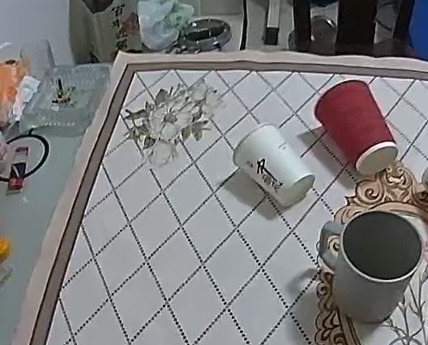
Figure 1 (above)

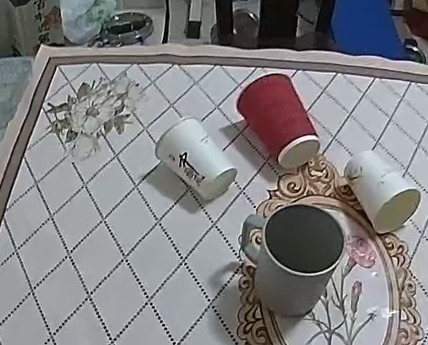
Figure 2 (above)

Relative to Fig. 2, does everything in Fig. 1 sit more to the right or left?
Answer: Right
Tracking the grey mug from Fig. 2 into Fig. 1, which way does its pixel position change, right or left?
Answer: Right
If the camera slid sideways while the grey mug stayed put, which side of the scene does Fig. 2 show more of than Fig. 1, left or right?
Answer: Right
